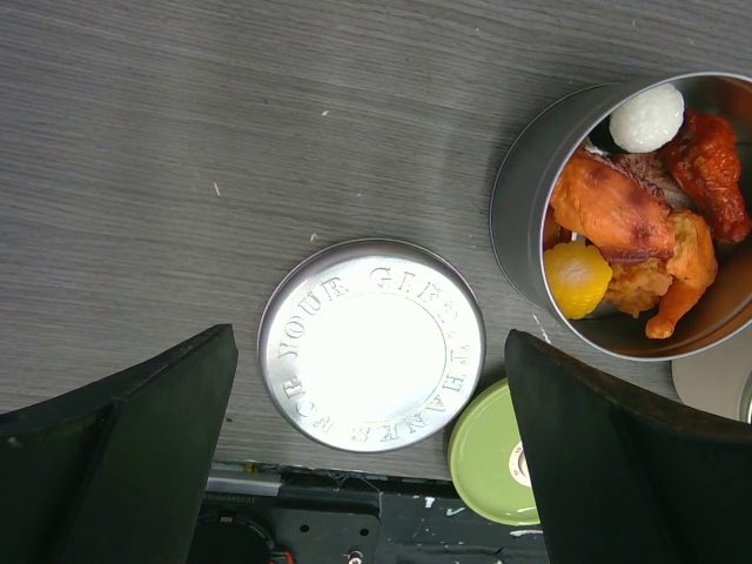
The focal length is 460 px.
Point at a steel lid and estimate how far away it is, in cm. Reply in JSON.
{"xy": [371, 334], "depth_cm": 25.9}
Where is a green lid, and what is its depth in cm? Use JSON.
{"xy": [487, 457], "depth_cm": 29.5}
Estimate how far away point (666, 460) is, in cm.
6.8
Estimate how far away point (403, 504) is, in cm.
31.4
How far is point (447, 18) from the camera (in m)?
0.23
